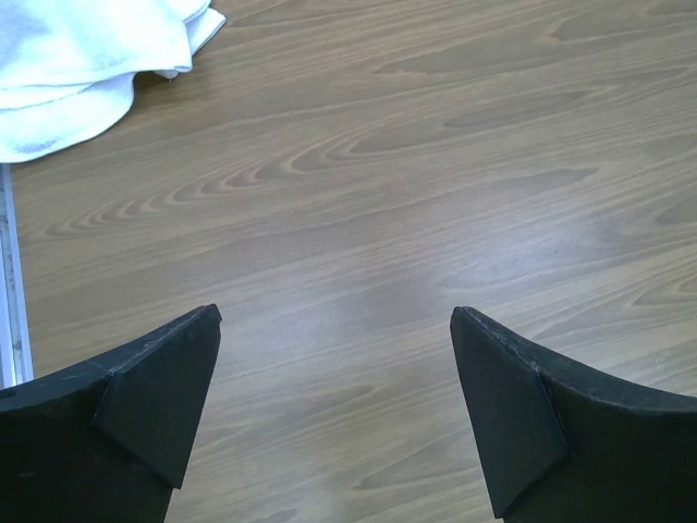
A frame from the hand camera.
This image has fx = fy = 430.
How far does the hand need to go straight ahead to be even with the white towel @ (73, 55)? 313 mm
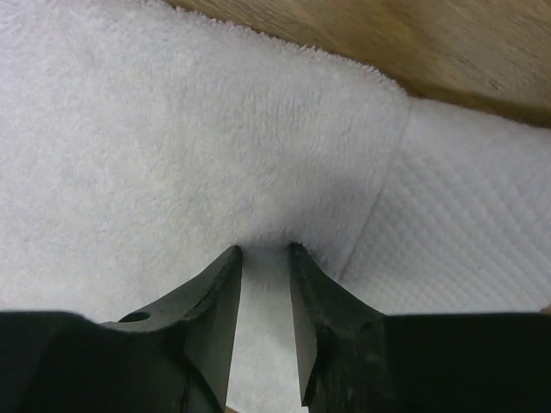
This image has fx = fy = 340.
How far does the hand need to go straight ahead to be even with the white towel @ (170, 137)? 28 mm
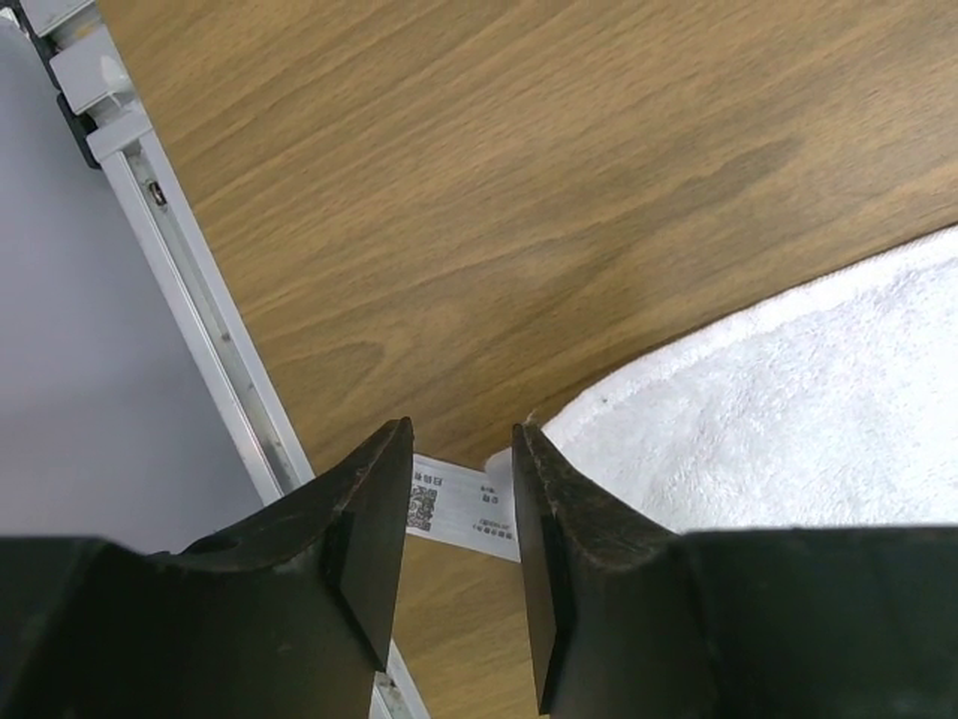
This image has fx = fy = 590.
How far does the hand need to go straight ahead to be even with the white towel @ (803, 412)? 14 mm
